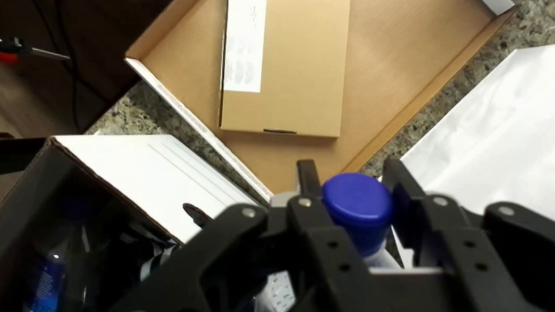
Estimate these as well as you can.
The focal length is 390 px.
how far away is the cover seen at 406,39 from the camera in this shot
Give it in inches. Somewhere near 20.8in.
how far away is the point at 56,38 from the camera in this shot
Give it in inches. Somewhere near 56.4in.
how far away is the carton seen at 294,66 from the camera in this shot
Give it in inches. Somewhere near 20.2in.
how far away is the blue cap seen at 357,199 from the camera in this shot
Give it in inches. Somewhere near 5.8in.
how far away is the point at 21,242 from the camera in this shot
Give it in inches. Somewhere near 14.9in.
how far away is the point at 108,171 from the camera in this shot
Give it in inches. Somewhere near 12.3in.
